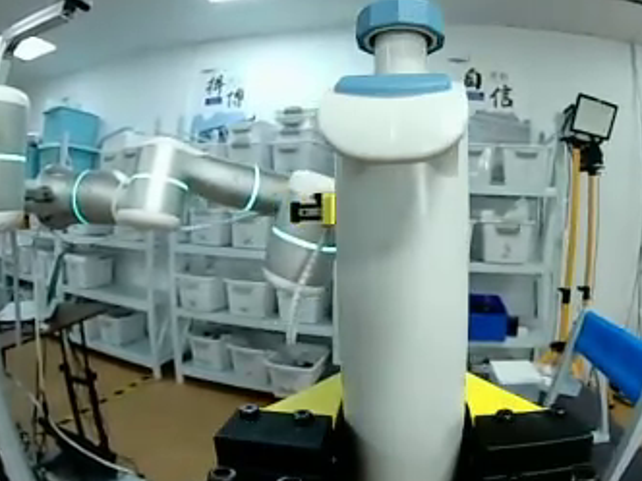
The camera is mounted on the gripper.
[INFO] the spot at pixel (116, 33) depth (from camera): 286.4 cm
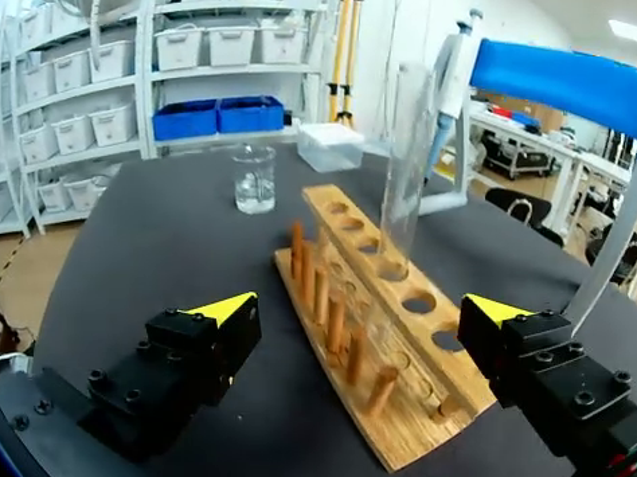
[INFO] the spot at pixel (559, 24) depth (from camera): 240.7 cm
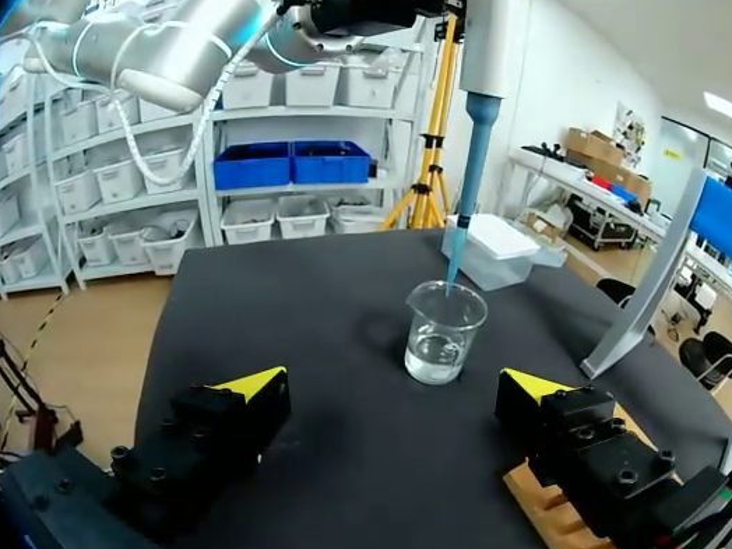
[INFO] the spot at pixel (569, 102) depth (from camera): 221.0 cm
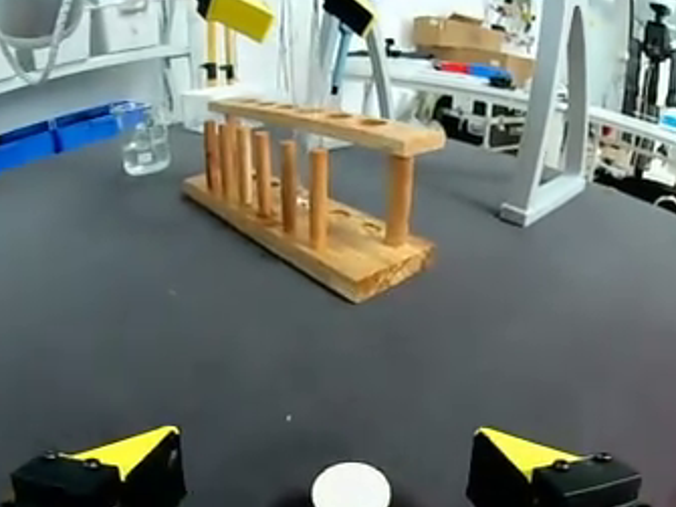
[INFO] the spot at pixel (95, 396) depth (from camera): 15.9 cm
